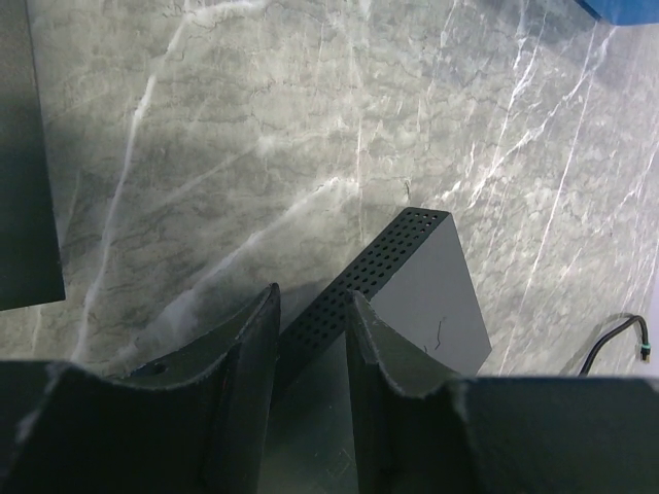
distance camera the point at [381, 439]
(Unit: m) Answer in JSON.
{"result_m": 0.065}

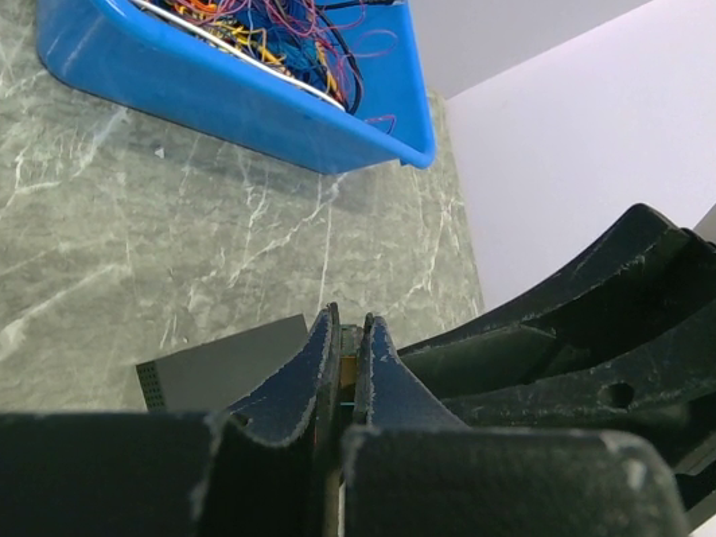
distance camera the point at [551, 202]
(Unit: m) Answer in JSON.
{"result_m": 0.861}

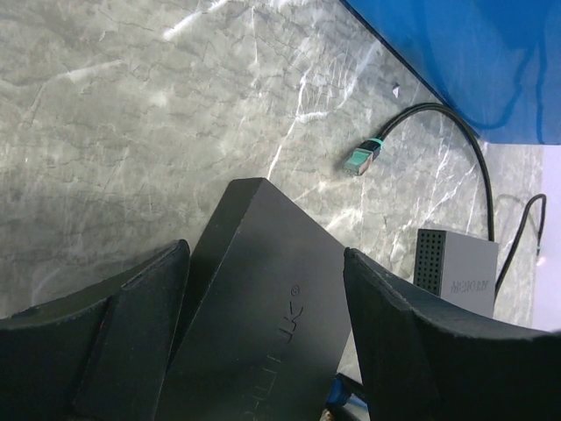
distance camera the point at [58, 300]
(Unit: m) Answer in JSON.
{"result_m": 0.086}

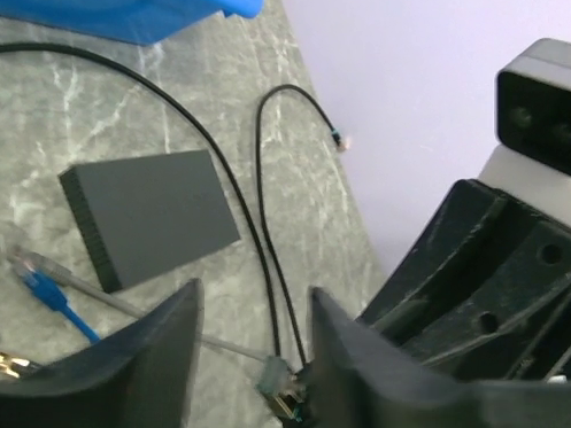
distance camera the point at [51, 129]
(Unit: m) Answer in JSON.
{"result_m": 0.351}

